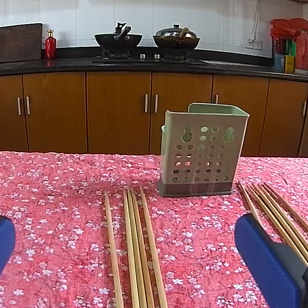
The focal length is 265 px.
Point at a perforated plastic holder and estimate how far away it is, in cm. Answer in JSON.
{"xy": [203, 150], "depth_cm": 40.0}
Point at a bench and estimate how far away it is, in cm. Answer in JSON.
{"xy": [24, 208], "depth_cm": 38.0}
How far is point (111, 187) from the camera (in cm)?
45.5
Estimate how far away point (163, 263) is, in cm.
28.8
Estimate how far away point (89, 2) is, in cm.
181.6
